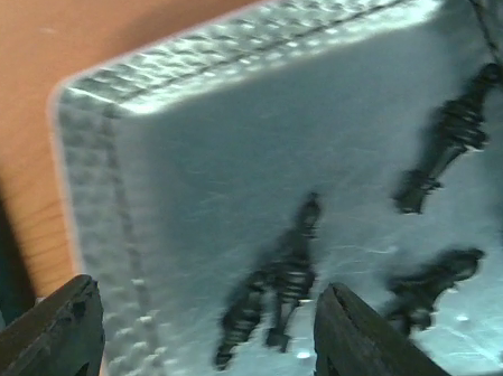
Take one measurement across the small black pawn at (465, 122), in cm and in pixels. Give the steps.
Actual size ≈ 6.3 cm
Edges: (417, 213), (496, 65)
Size in pixels = sqrt((496 - 417)^2 + (213 - 65)^2) = 168 px
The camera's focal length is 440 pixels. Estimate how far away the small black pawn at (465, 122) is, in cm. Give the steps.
Depth = focal length * actual size / size in pixels = 440 * 6.3 / 168 = 16.5 cm
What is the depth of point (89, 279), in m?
0.087
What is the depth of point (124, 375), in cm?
17.3
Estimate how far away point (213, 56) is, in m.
0.192
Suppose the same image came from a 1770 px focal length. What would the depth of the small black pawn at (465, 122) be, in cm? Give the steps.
Depth = focal length * actual size / size in pixels = 1770 * 6.3 / 168 = 66.4 cm
